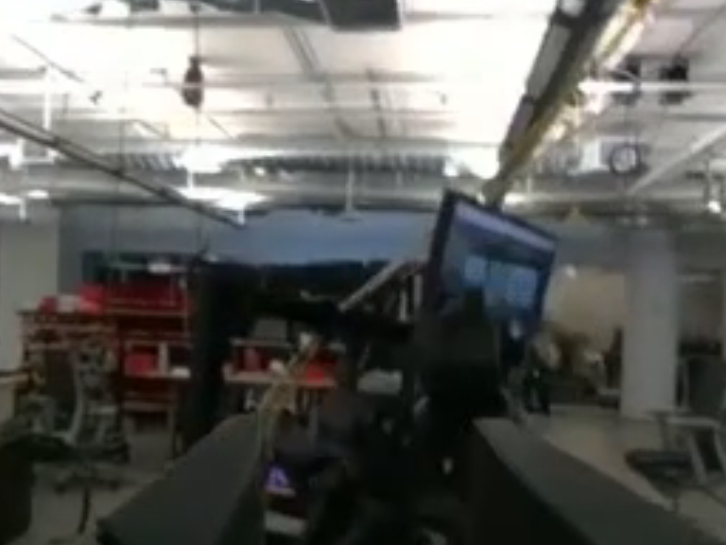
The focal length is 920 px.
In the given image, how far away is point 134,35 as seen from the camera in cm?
537.5

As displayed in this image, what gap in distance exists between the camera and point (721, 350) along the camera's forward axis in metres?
5.645

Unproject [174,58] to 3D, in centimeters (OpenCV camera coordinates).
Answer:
(-114.1, -128.0, 546.6)

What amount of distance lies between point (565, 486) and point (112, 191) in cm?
585.0

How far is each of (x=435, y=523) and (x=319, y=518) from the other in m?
0.086

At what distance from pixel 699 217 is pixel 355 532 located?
5.516m

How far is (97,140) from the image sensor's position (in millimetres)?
5695

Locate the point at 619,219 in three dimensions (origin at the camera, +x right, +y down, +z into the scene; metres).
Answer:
(1.519, -0.311, 5.672)

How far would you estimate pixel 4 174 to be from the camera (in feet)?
18.399

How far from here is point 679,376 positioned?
5616 millimetres

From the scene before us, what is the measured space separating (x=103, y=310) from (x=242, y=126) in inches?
56.46

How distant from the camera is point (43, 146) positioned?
5.627 m

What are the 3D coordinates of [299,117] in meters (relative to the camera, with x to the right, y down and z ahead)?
(-0.417, -0.968, 5.801)

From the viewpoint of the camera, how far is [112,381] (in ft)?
17.751

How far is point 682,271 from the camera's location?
5.700 m

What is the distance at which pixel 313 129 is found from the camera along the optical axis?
5.843 meters

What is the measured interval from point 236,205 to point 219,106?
62.2cm
